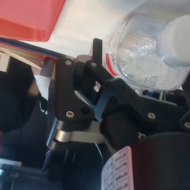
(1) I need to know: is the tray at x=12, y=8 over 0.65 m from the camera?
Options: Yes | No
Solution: No
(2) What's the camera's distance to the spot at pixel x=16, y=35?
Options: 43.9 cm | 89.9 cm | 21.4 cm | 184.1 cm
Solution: 43.9 cm
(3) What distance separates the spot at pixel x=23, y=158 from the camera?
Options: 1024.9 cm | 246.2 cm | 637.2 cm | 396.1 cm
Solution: 396.1 cm
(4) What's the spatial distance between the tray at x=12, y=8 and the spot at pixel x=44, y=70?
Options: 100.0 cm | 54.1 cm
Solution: 100.0 cm
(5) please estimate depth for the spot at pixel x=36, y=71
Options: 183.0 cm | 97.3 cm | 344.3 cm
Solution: 183.0 cm
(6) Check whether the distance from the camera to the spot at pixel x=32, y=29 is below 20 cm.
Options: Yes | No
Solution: No
